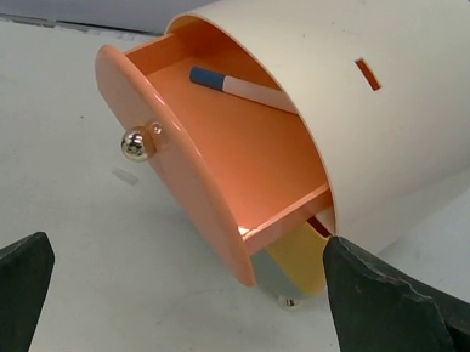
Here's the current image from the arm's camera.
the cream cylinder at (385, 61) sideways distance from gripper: Right by 0.116 m.
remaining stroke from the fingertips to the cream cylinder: 0.169 m.
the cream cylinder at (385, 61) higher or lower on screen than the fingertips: Higher.
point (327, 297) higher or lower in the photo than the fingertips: Lower.
